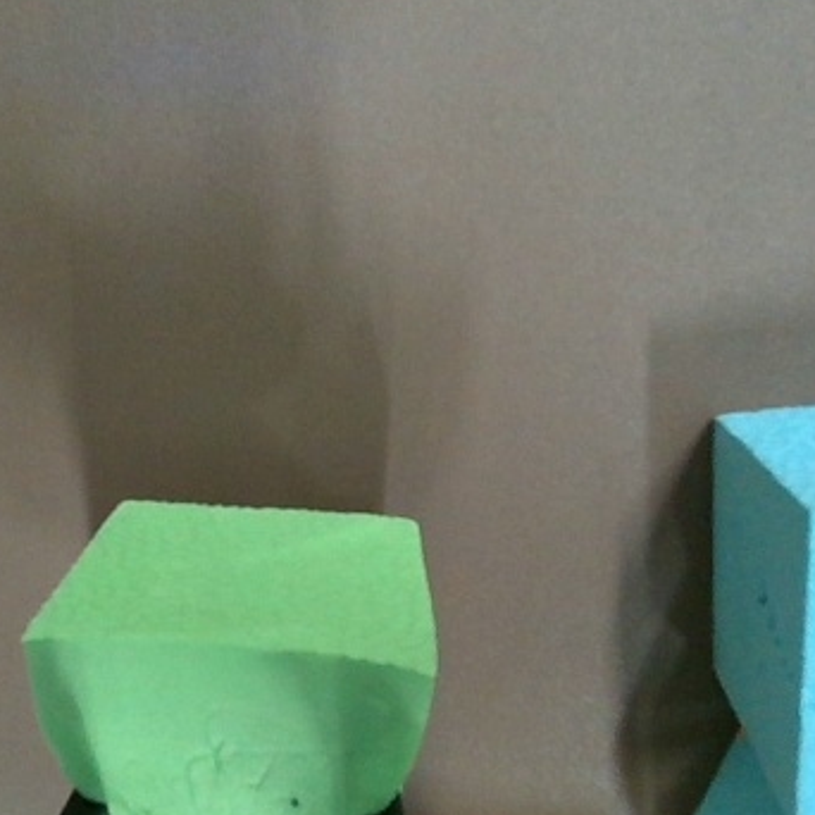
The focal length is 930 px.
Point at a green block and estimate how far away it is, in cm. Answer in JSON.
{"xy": [232, 658], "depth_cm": 13.3}
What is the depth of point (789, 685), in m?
0.16
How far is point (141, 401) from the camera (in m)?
0.21
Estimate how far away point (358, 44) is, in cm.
17.8
